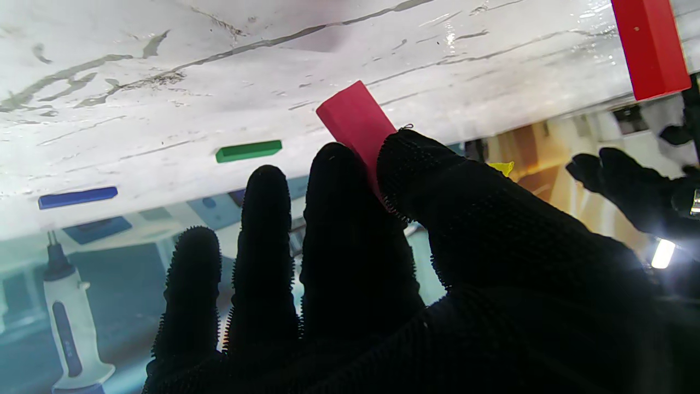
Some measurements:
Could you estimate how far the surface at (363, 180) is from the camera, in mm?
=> 103 mm.
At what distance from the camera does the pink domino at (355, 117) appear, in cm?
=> 10.1 cm.
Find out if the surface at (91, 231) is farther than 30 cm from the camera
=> Yes.
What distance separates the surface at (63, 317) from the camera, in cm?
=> 47.3 cm.
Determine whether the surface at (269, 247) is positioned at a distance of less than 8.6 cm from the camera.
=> No.
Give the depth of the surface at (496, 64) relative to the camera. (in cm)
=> 16.6 cm.
